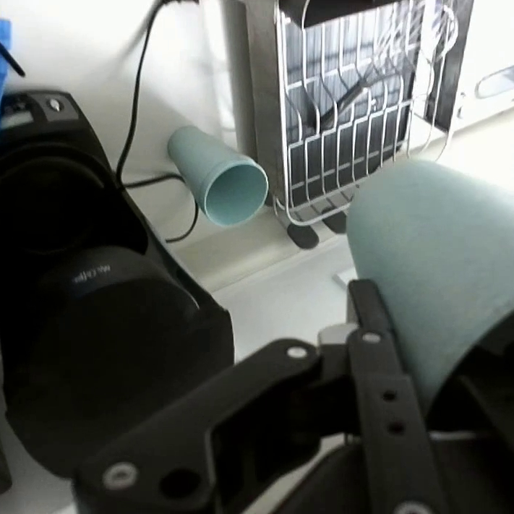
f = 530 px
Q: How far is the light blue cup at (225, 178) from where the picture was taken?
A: approximately 0.681m
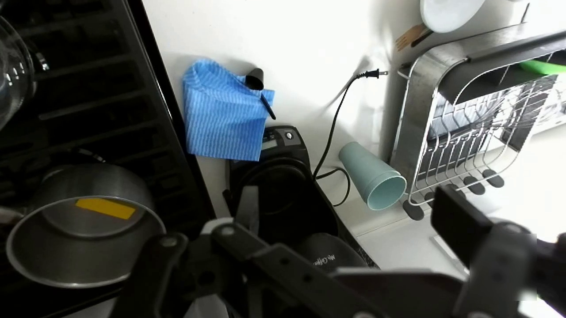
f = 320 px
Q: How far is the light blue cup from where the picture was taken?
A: approximately 0.610m
